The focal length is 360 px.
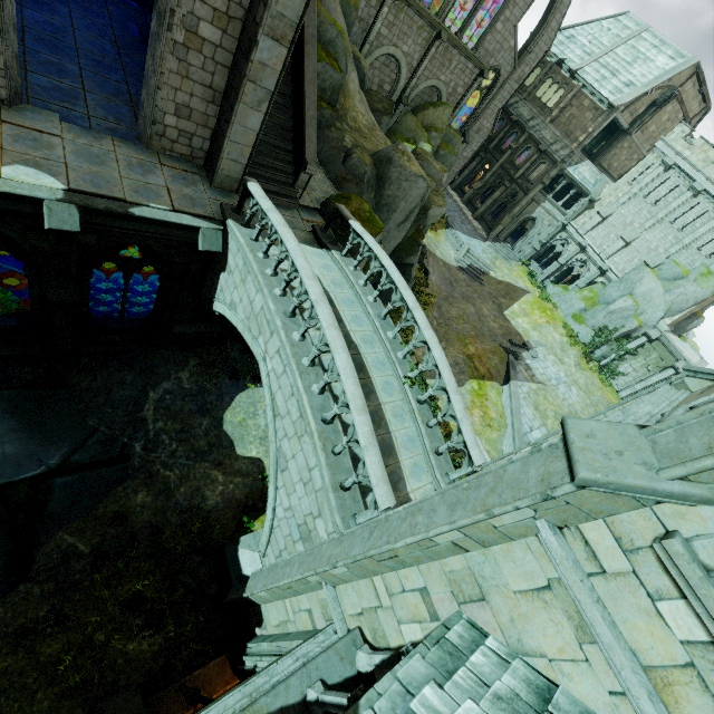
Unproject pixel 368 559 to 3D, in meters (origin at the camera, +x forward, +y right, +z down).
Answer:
(5.48, 0.18, 3.11)

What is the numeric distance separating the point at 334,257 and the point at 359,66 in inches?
668

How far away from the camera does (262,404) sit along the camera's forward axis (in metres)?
14.7

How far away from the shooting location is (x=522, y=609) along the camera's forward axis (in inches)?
158

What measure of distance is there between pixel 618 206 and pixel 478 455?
1509 inches

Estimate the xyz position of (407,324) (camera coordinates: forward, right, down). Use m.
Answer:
(9.71, 1.38, -0.90)

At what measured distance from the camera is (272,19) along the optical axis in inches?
315

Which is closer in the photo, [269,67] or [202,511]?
[269,67]

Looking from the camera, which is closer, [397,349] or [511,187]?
[397,349]

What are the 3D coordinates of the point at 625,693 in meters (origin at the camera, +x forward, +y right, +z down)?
(3.30, 2.48, 3.11)

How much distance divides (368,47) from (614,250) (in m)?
28.2

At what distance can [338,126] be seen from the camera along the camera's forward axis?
1697 cm

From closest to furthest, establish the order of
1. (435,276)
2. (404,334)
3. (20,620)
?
(20,620) → (404,334) → (435,276)

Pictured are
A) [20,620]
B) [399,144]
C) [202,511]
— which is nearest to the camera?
[20,620]

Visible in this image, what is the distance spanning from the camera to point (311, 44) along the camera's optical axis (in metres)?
11.7

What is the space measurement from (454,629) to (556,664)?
1.09m

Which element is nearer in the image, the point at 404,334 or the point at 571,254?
the point at 404,334

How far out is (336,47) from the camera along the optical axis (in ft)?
50.7

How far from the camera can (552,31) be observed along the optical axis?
28516 millimetres

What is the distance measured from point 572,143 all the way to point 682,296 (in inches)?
689

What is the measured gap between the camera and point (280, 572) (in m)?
7.76

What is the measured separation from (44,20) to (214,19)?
699cm

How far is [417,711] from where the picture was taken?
344 cm
